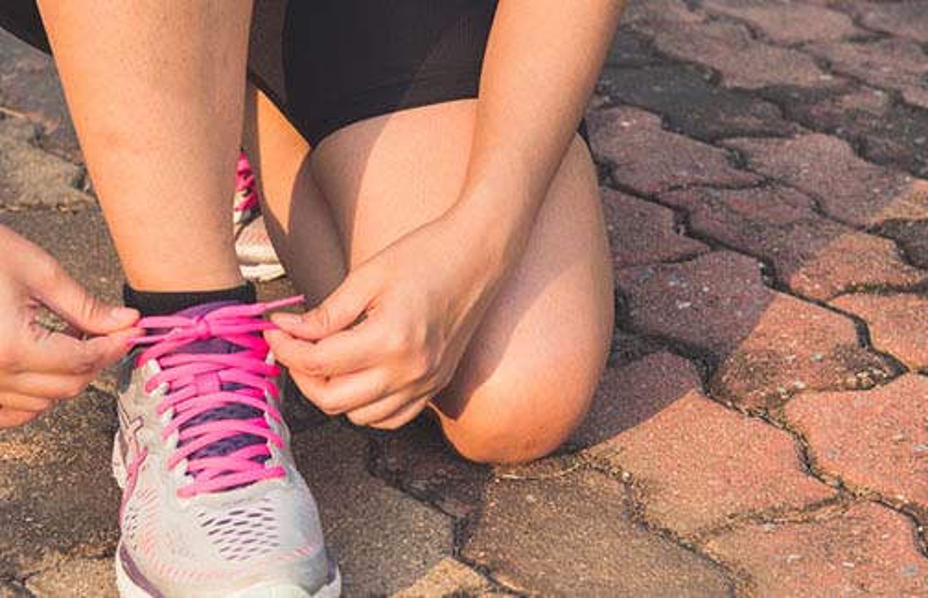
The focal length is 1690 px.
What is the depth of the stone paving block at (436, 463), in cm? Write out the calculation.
Opposite edges: (368, 433), (485, 499)
True size ≈ 14.2 cm
Apparent size = √((485 − 368)² + (499 − 433)²) = 134 px
Depth = focal length × true size / apparent size = 1690 × 14.2 / 134 = 179.1 cm
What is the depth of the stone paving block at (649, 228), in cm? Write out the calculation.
Opposite edges: (610, 248), (708, 248)
True size ≈ 13.4 cm
Apparent size = 708 − 610 = 98 px
Depth = focal length × true size / apparent size = 1690 × 13.4 / 98 = 231.1 cm
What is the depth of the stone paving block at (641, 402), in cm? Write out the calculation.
Opposite edges: (568, 446), (701, 377)
True size ≈ 17.0 cm
Apparent size = √((701 − 568)² + (446 − 377)²) = 150 px
Depth = focal length × true size / apparent size = 1690 × 17.0 / 150 = 191.5 cm
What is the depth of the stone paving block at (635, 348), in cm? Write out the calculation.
Opposite edges: (610, 349), (662, 349)
True size ≈ 6.2 cm
Apparent size = 662 − 610 = 52 px
Depth = focal length × true size / apparent size = 1690 × 6.2 / 52 = 201.5 cm
